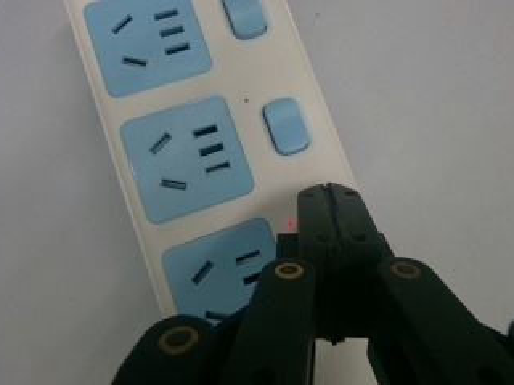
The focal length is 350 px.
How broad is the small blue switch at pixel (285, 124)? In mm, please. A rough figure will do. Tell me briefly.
Somewhere near 12mm.
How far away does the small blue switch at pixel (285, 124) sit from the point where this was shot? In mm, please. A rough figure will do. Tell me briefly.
115mm or so.
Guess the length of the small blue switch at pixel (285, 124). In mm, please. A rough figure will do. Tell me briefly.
Around 18mm long.
